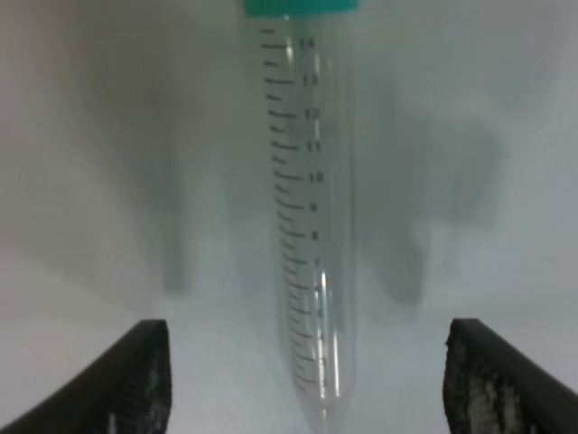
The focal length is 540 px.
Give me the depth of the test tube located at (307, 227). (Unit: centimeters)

13.9 cm

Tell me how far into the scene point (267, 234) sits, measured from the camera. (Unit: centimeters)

13.9 cm

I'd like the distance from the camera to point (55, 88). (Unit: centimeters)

12.5 cm

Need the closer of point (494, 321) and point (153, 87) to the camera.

point (153, 87)

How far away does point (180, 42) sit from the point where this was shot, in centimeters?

12.2 cm

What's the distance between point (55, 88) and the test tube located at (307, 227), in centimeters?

6.7 cm

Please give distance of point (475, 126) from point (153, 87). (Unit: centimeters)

7.6 cm

